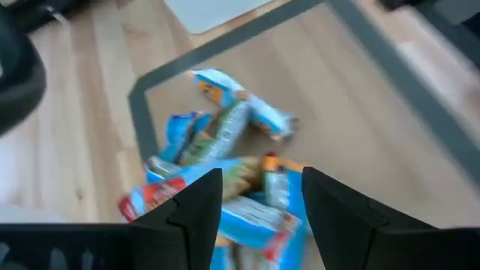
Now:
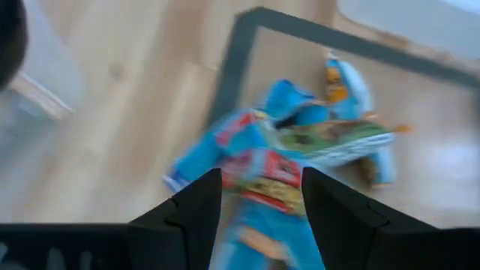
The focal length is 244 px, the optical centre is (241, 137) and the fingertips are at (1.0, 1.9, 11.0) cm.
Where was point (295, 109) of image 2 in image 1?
[185, 131]
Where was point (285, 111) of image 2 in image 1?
[179, 139]
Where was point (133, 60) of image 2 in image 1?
[83, 179]
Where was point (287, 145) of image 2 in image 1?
[185, 163]
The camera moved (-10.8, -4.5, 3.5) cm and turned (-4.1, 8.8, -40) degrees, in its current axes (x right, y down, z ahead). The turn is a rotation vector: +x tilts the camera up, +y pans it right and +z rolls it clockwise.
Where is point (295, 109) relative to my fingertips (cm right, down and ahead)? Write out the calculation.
In image 1: (185, 131)
Lens distortion: small
Without the rotation = (185, 131) rotated by (4.1, -8.8, 40) degrees = (170, 65)
Disparity in x = 170 - 295 = -125 px
Pixels from centre = 170 - 241 = -71 px
Depth = (focal length * move right - pixels from centre * move ahead) / disparity = (244 * (-10.8) - (-71) * 3.5) / (-125) = (-2635.2 - (-248.5)) / (-125) = -2386.7 / (-125) = 19.1 cm
Right of the camera = (x - centre x) * depth / focal length = (295 - 241) * 19.1 / 244 = 4.2 cm
Down from the camera = (y - centre y) * depth / focal length = (109 - 137) * 19.1 / 244 = -2.2 cm
Offset = (right, down, depth) - fingertips = (4.2, -2.2, 19.1) - (1.0, 1.9, 11.0) = (3.2, -4.1, 8.1) cm
Between the fingers? no
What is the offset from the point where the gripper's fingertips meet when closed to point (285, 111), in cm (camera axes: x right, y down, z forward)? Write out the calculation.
In image 1: (179, 139)
Lens distortion: small
Without the rotation = (179, 139) rotated by (4.1, -8.8, 40) degrees = (160, 67)
Disparity in x = 160 - 285 = -125 px
Pixels from centre = 160 - 241 = -81 px
Depth = (focal length * move right - pixels from centre * move ahead) / disparity = (244 * (-10.8) - (-81) * 3.5) / (-125) = (-2635.2 - (-283.5)) / (-125) = -2351.7 / (-125) = 18.8 cm
Right of the camera = (x - centre x) * depth / focal length = (285 - 241) * 18.8 / 244 = 3.4 cm
Down from the camera = (y - centre y) * depth / focal length = (111 - 137) * 18.8 / 244 = -2.0 cm
Offset = (right, down, depth) - fingertips = (3.4, -2.0, 18.8) - (1.0, 1.9, 11.0) = (2.4, -3.9, 7.8) cm
Between the fingers? no
